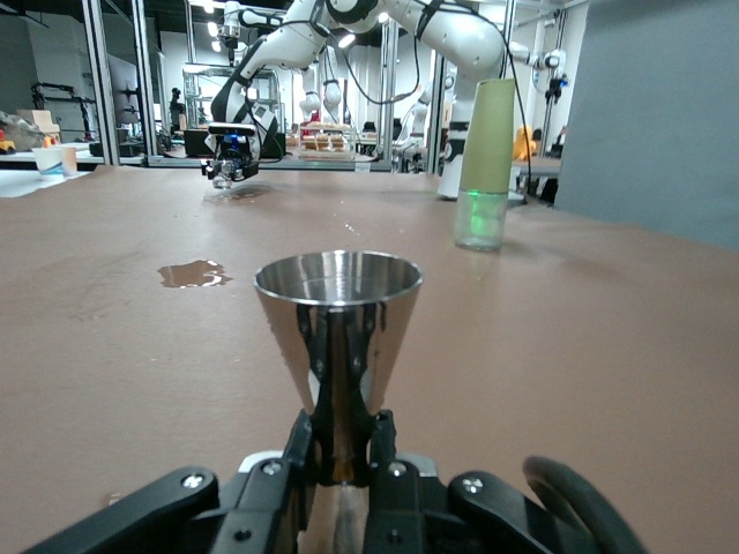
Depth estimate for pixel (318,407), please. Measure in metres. approximately 0.127 metres
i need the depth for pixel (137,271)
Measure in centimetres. approximately 50.0 centimetres
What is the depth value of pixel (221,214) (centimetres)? approximately 83.6 centimetres
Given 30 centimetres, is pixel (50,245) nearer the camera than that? no
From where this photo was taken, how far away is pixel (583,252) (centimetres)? approximately 67.4 centimetres
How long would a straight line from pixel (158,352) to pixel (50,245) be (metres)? approximately 0.388 metres
